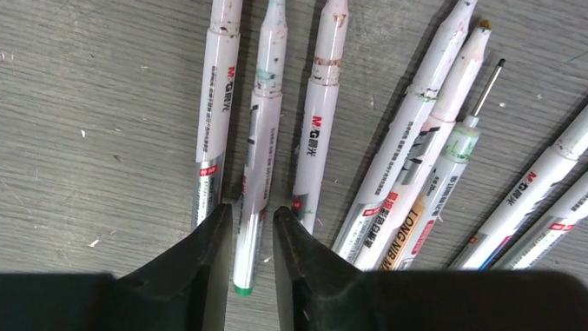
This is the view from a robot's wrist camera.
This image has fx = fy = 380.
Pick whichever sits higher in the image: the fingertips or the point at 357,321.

The fingertips

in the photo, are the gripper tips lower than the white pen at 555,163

Yes

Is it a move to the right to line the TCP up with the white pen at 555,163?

Yes

